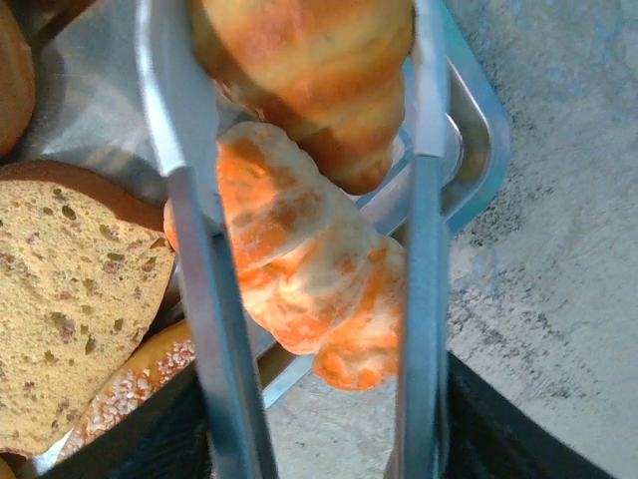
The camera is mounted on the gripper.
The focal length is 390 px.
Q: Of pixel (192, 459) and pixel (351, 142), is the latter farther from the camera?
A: yep
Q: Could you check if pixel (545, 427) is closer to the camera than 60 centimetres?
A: yep
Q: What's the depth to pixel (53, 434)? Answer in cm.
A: It's 15.3 centimetres away.
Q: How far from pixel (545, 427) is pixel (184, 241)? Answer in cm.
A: Around 29.7 centimetres.
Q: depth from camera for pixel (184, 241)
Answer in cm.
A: Estimated at 7.6 centimetres.
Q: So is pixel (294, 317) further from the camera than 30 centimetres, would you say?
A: nope
